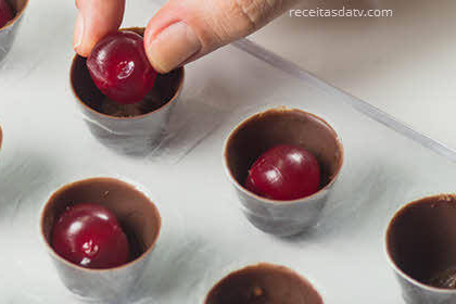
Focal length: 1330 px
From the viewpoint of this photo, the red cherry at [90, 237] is 35.1 cm away.
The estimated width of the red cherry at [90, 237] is 2.1 cm.
